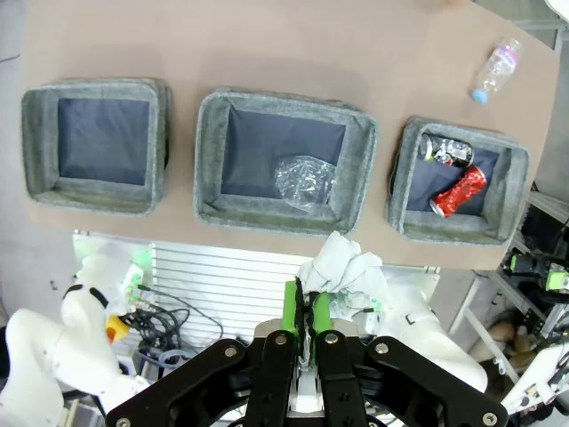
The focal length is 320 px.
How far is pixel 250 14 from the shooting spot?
0.468 m

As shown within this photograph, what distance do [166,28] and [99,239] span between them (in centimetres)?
56.6

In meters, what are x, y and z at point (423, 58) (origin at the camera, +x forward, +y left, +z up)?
(0.516, -0.255, 0.301)

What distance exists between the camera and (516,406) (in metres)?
1.355

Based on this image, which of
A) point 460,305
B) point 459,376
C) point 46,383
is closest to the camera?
point 46,383

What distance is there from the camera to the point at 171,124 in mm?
536

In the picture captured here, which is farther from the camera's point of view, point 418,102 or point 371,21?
point 418,102

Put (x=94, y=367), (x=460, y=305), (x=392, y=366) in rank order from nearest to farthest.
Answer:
1. (x=392, y=366)
2. (x=94, y=367)
3. (x=460, y=305)

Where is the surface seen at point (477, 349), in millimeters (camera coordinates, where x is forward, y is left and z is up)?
(2072, -1489, -1018)

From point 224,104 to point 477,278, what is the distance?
80.95 inches

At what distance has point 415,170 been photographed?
0.601 metres

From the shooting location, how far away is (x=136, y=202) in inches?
22.24

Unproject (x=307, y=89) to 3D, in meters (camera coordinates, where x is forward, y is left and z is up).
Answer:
(0.532, -0.034, 0.226)

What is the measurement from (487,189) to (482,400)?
0.695 meters

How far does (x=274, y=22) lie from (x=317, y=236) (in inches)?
15.00

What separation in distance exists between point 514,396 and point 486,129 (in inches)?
66.26

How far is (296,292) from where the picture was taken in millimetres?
142

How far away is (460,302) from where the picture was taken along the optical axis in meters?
1.997

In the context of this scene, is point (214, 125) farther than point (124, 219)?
No

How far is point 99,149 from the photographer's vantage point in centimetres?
53.3

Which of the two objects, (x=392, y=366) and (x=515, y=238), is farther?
(x=515, y=238)

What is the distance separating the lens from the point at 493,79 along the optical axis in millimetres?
498

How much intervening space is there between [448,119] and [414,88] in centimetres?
9.9
